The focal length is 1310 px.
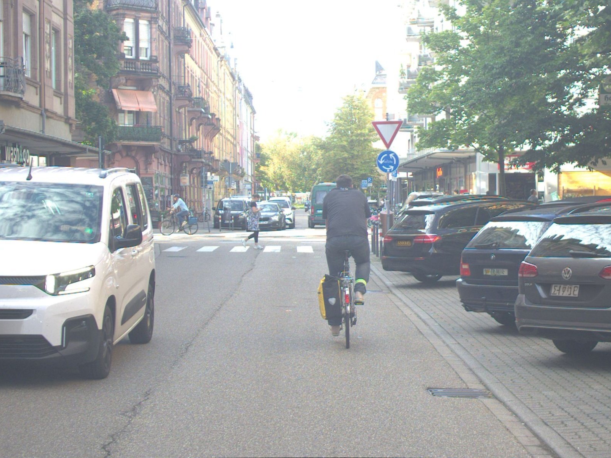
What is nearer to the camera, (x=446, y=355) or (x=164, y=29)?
(x=446, y=355)

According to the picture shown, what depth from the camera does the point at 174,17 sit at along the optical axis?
7641cm

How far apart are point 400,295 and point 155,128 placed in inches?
1876

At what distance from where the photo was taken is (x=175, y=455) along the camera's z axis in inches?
317

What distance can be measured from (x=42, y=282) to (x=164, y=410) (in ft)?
5.04

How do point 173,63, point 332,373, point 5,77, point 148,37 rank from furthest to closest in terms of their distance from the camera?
point 173,63, point 148,37, point 5,77, point 332,373

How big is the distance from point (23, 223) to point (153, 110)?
2251 inches

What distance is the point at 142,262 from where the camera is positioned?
12304 millimetres

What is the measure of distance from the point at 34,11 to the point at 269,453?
3130 centimetres

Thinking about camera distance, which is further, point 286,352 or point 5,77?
point 5,77

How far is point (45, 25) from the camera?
40.1 m

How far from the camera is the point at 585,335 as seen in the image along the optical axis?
38.1ft

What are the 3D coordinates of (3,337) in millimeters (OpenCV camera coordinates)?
(-2370, 848, 10291)

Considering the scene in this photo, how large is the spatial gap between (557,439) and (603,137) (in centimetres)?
2403

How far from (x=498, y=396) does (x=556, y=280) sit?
5.23 feet

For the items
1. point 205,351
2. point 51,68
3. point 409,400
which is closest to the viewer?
point 409,400

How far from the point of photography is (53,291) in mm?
10466

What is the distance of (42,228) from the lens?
10.5 m

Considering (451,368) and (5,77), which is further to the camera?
(5,77)

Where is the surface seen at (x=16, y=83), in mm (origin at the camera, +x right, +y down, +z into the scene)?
(-8063, -4055, 36556)

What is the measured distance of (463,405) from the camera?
10160 millimetres

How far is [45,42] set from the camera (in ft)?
132

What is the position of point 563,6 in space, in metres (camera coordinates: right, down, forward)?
(6.60, -5.65, 33.34)
